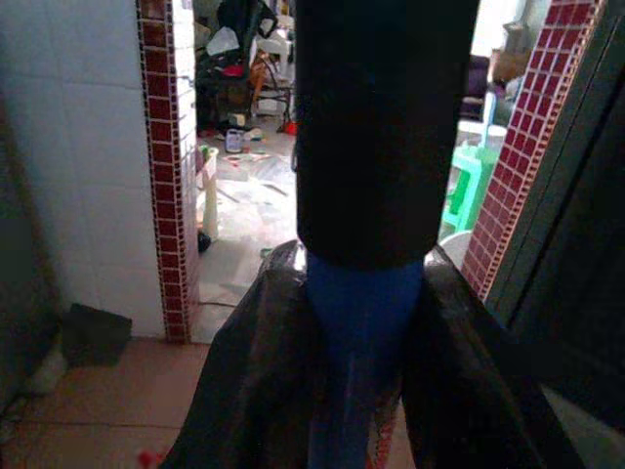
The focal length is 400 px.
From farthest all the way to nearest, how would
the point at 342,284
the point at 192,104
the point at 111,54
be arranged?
the point at 192,104
the point at 111,54
the point at 342,284

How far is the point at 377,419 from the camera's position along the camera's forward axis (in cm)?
8.5

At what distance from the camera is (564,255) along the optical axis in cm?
101.2

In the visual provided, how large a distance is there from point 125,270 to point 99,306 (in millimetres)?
157

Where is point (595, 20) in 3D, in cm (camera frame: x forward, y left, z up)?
(81.9, -57.7, 42.8)

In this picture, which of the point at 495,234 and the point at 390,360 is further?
the point at 495,234

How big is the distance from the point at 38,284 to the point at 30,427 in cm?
31.1

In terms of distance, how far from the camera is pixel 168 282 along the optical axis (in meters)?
1.03

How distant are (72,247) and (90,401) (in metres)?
0.37

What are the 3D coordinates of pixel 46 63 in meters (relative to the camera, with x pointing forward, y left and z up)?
(0.797, 0.535, 0.333)

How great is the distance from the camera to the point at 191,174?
3.338 feet

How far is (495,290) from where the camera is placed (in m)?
1.11

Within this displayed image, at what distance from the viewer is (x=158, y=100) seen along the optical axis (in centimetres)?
82.7

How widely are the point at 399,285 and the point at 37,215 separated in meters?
1.09

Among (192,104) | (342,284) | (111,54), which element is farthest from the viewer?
(192,104)

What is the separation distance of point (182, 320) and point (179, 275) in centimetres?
15.4

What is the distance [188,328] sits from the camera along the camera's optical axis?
111.9 cm

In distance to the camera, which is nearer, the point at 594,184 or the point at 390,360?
the point at 390,360

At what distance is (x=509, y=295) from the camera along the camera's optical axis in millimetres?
1120

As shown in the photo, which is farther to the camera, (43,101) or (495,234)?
(495,234)

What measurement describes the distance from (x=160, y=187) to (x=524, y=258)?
95.0 cm

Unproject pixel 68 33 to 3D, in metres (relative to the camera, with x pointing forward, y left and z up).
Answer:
(0.771, 0.474, 0.380)

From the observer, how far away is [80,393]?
954 mm
